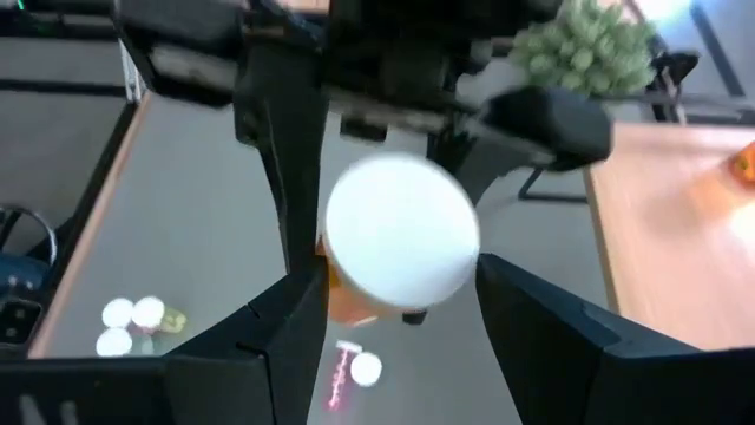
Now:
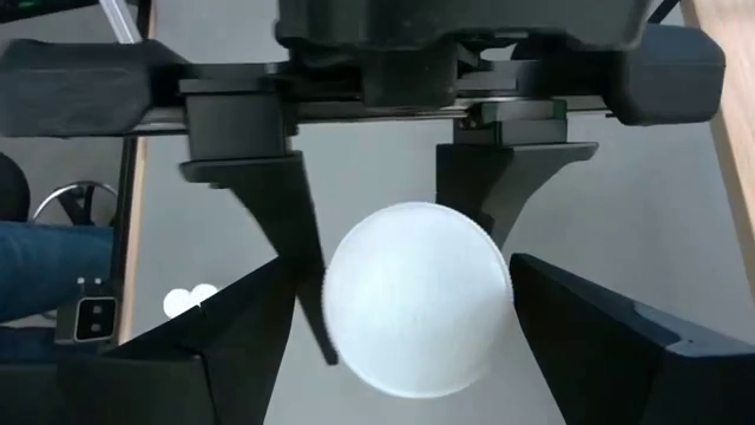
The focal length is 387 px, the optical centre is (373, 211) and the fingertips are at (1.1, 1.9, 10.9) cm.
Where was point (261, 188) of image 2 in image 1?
[287, 146]
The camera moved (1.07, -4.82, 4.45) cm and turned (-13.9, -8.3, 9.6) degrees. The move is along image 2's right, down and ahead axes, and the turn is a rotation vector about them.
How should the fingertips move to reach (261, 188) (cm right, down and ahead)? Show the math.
Match in image 1: (287, 146)
Lens distortion: small
Corrected for the turn = (287, 146) rotated by (13.9, 8.3, -9.6) degrees = (322, 58)
Disparity in y = 58 − 188 = -130 px
Pixels from centre = 58 − 211 = -153 px
Depth = (focal length × move down − pixels from centre × move ahead) / disparity = (387 × (-4.82) − (-153) × 4.45) / (-130) = (-1865.34 − (-680.85)) / (-130) = -1184.49 / (-130) = 9.1 cm
Right of the camera = (x − centre x) × depth / focal length = (261 − 373) × 9.1 / 387 = -2.6 cm
Down from the camera = (y − centre y) × depth / focal length = (188 − 211) × 9.1 / 387 = -0.5 cm
From the fingertips = (right, down, depth) − fingertips = (-2.6, -0.5, 9.1) − (1.1, 1.9, 10.9) = (-3.7, -2.4, -1.8) cm
Between the fingers? no
